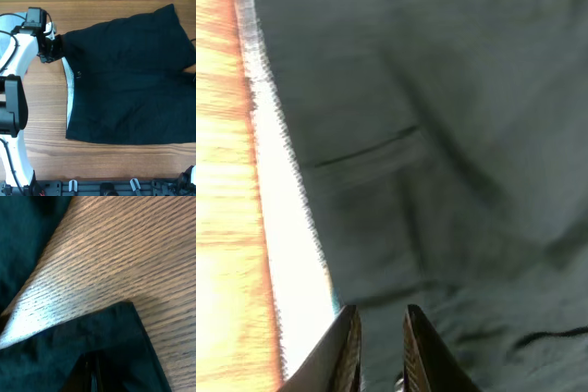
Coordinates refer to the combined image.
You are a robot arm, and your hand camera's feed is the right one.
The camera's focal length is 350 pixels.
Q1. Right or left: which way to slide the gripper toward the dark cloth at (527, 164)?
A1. Should be right.

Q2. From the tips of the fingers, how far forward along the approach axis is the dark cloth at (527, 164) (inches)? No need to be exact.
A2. About 4 inches.

